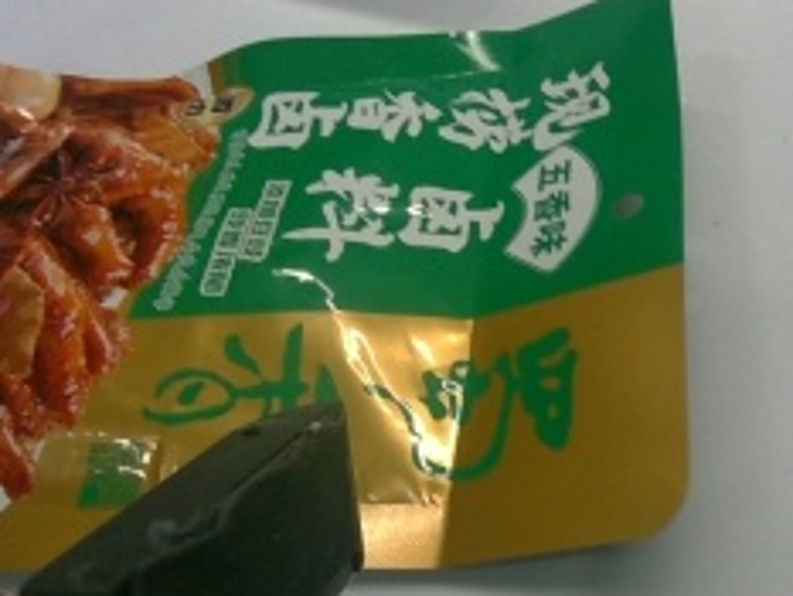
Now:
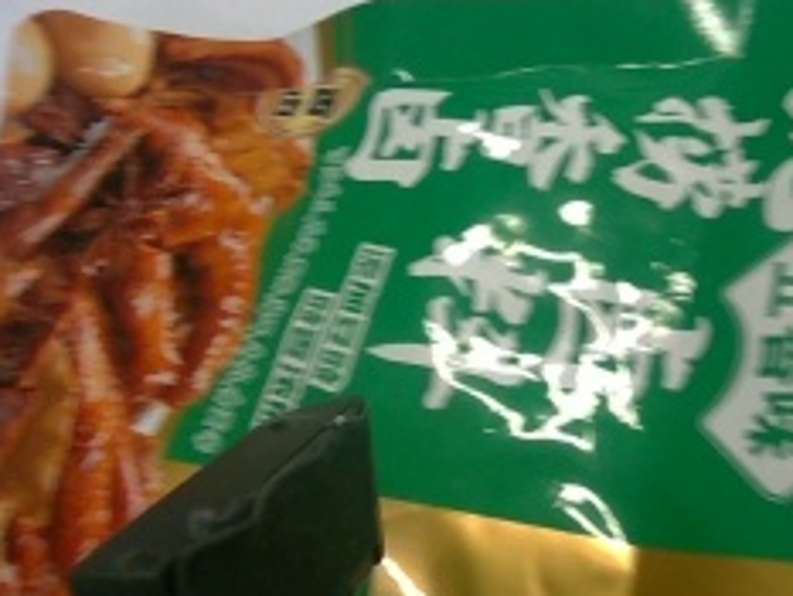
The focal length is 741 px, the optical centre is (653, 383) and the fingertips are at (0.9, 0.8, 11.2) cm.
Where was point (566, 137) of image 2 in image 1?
[404, 113]
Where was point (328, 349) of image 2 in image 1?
[252, 238]
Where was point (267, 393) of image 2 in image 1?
[209, 269]
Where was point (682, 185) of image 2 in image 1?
[481, 136]
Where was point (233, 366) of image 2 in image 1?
[178, 258]
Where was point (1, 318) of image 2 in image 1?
out of view
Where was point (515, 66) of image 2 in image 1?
[362, 79]
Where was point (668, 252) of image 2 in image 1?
[476, 170]
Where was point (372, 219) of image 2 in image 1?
[272, 168]
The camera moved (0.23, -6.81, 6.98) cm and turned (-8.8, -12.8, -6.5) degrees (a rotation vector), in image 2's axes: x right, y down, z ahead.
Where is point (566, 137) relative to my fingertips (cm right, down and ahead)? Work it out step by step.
Match in image 1: (404, 113)
Lens distortion: small
Corrected for the turn = (404, 113) rotated by (8.8, 12.8, 6.5) degrees = (606, -27)
Parallax in y = -27 - 137 = -164 px
Pixels from centre = -27 - 383 = -410 px
Depth = (focal length * move down - pixels from centre * move ahead) / parallax = (741 * (-6.81) - (-410) * 6.98) / (-164) = (-5046.21 - (-2861.8)) / (-164) = -2184.41 / (-164) = 13.3 cm
Right of the camera = (x - centre x) * depth / focal length = (566 - 653) * 13.3 / 741 = -1.6 cm
Down from the camera = (y - centre y) * depth / focal length = (137 - 383) * 13.3 / 741 = -4.4 cm
Offset = (right, down, depth) - fingertips = (-1.6, -4.4, 13.3) - (0.9, 0.8, 11.2) = (-2.5, -5.2, 2.1) cm
Is that point where the fingertips would close? no
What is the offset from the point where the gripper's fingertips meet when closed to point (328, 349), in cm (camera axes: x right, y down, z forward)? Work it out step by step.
Match in image 1: (252, 238)
Lens distortion: small
Corrected for the turn = (252, 238) rotated by (8.8, 12.8, 6.5) degrees = (457, 99)
Parallax in y = 99 - 349 = -250 px
Pixels from centre = 99 - 383 = -284 px
Depth = (focal length * move down - pixels from centre * move ahead) / parallax = (741 * (-6.81) - (-284) * 6.98) / (-250) = (-5046.21 - (-1982.32)) / (-250) = -3063.89 / (-250) = 12.3 cm
Right of the camera = (x - centre x) * depth / focal length = (328 - 653) * 12.3 / 741 = -5.4 cm
Down from the camera = (y - centre y) * depth / focal length = (349 - 383) * 12.3 / 741 = -0.6 cm
Offset = (right, down, depth) - fingertips = (-5.4, -0.6, 12.3) - (0.9, 0.8, 11.2) = (-6.3, -1.4, 1.1) cm
Is that point where the fingertips would close? no
